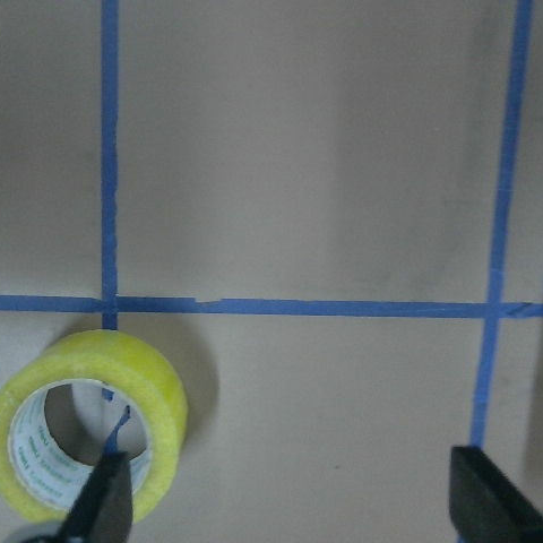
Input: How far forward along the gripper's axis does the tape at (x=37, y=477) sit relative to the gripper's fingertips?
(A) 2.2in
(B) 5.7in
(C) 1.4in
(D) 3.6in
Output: B
